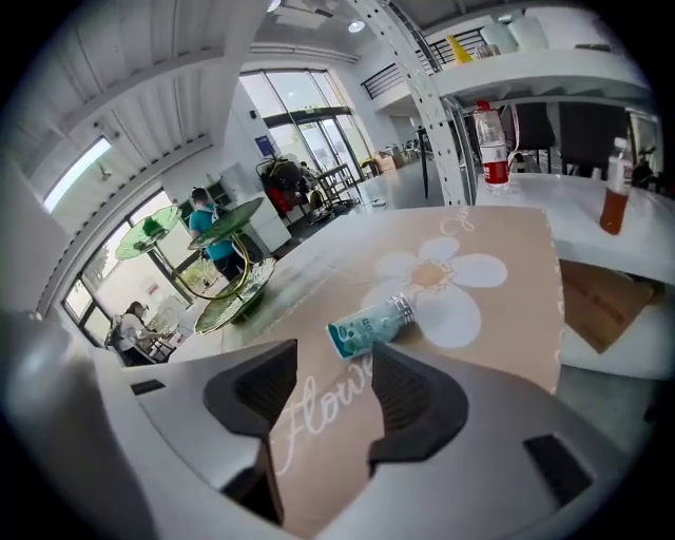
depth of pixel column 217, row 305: 14 in
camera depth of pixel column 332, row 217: 106 in
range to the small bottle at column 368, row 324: 5 in
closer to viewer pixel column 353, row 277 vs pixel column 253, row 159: Pixel column 353, row 277
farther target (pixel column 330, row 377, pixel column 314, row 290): Pixel column 314, row 290
